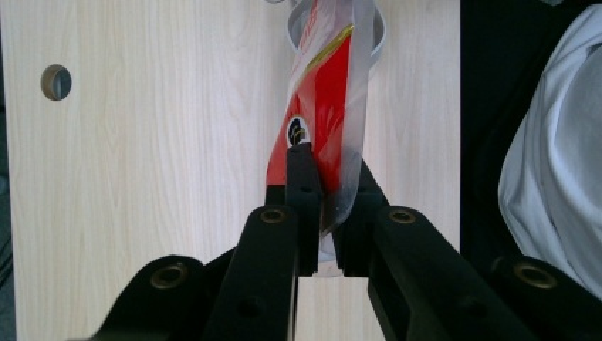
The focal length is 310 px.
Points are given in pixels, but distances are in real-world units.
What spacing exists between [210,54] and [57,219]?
1.024 feet

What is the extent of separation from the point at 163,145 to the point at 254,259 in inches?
14.72

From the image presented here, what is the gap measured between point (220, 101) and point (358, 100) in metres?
0.323

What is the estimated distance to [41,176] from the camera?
1.393 ft

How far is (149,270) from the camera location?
0.061 m

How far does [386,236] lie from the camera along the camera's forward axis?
0.232 ft

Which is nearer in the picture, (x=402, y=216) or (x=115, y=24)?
(x=402, y=216)

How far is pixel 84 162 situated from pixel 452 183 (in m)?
0.467

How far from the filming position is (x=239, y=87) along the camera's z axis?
1.232 feet

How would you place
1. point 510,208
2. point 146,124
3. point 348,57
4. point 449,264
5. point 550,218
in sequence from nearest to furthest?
point 449,264, point 348,57, point 550,218, point 510,208, point 146,124

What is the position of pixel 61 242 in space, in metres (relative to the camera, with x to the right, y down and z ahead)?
(-0.331, 0.099, 0.423)

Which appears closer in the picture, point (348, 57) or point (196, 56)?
point (348, 57)

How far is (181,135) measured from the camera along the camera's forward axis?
1.279 ft

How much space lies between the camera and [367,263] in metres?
0.087

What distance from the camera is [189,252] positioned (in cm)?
39.4

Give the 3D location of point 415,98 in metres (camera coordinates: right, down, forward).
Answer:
(0.128, -0.081, 0.344)

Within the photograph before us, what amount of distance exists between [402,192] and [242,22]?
0.278 m

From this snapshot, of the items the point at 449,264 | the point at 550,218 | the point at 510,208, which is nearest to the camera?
the point at 449,264

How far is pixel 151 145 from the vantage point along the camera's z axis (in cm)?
39.7

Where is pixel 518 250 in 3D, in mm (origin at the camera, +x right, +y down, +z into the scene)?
(282, 103, 395)

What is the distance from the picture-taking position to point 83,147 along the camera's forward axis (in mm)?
412

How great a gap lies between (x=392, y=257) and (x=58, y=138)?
50.0cm

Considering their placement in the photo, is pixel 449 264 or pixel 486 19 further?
pixel 486 19
